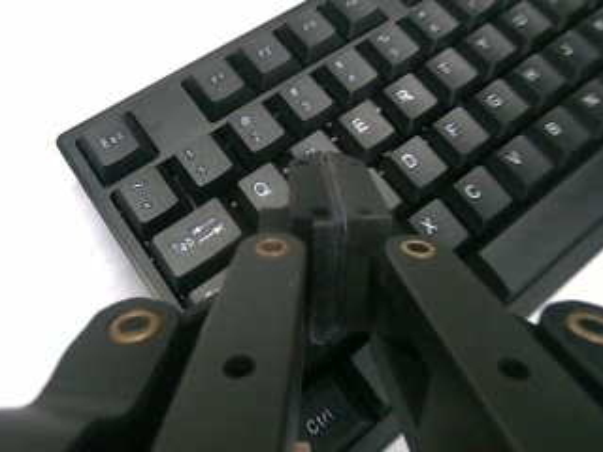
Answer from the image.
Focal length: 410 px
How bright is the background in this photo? Very bright, nearly washed out
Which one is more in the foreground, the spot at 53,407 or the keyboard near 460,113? The spot at 53,407 is closest.
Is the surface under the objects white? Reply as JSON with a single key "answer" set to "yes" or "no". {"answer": "yes"}
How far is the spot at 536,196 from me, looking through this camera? It's about 12.9 centimetres away.
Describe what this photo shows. A black computer keyboard with white lettering lies at an angle on a plain white surface. A dark gripper with brass-colored rings at its joints reaches in from the bottom, and its fingers cover some of the keys on the left side of the keyboard.
